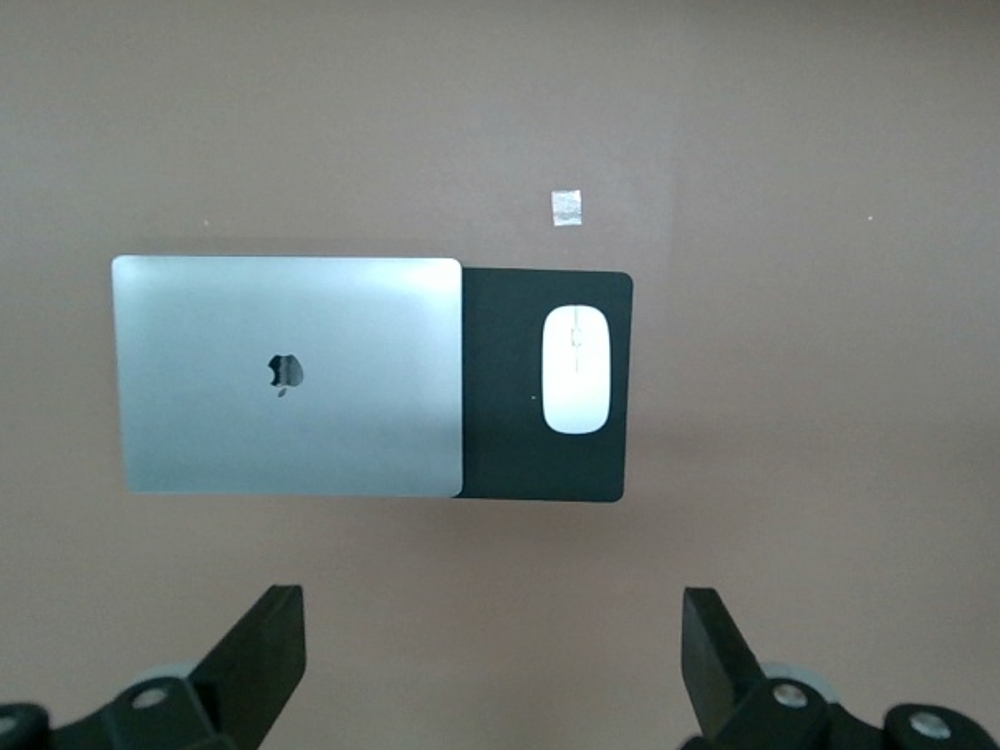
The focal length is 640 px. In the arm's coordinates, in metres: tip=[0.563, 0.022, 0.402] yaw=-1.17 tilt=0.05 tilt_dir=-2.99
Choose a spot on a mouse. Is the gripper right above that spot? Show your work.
Mouse: at (575, 340)
Spot straight below the gripper: (529, 368)
Offset right in the image ≈ 0.041 m
Offset up in the image ≈ 0.025 m
Image right, in the arm's axes = (cos(yaw), sin(yaw)) = (cos(-1.17), sin(-1.17)) = (0.390, -0.921)
Image up, in the arm's axes = (-sin(yaw), cos(yaw)) = (0.921, 0.390)
Move = offset right × image right + offset up × image up = 0.041 × (0.390, -0.921) + 0.025 × (0.921, 0.390) = (0.039, -0.028) m
New position = tip + move = (0.563, 0.022) + (0.039, -0.028) = (0.602, -0.006) m
Distance to move = √(0.039² + (-0.028)²) = 0.048 m
Lined up (within 0.02 m)? 0.048 ≥ 0.02, so no
